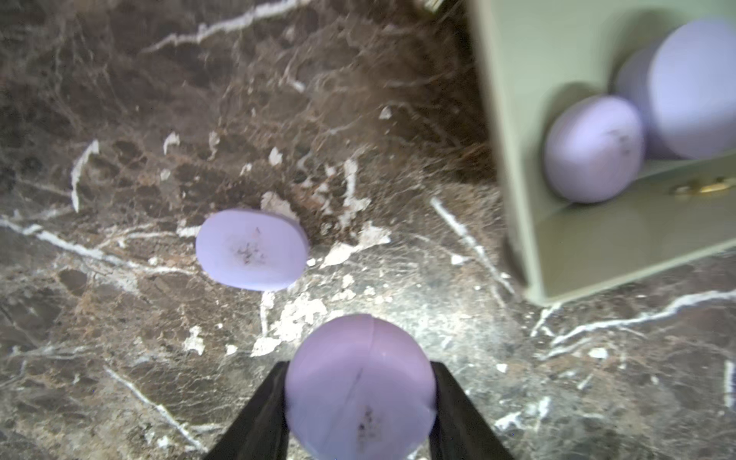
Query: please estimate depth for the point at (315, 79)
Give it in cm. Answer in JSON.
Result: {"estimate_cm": 15.2}
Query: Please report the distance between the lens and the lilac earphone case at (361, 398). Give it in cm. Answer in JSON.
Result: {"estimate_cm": 7.5}
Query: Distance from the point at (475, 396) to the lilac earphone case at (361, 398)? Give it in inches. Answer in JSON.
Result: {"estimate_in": 6.2}
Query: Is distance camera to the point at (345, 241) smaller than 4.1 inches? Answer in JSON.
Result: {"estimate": false}
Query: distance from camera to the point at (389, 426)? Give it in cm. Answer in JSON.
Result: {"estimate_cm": 7.7}
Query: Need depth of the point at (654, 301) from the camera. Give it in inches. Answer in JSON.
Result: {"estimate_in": 7.2}
